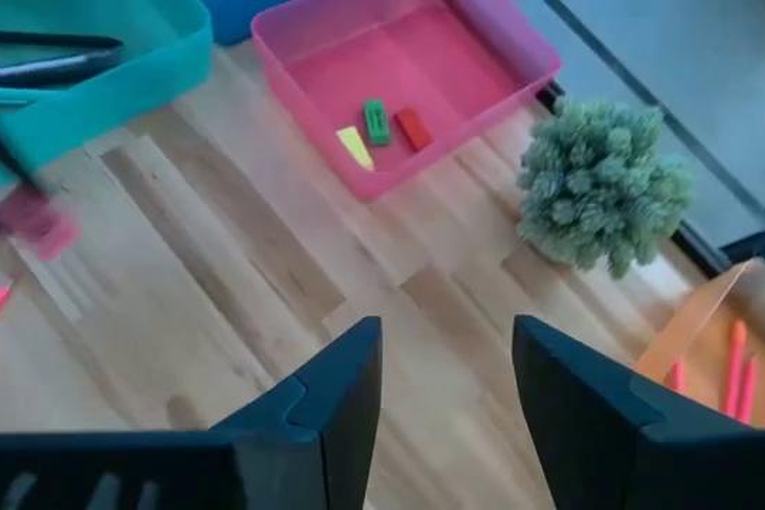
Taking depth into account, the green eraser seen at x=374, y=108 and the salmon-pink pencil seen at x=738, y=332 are 44.4 centimetres apart.
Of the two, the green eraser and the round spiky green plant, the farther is the green eraser.
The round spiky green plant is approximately 13.7 centimetres in width.
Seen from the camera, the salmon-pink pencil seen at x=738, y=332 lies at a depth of 47.7 centimetres.
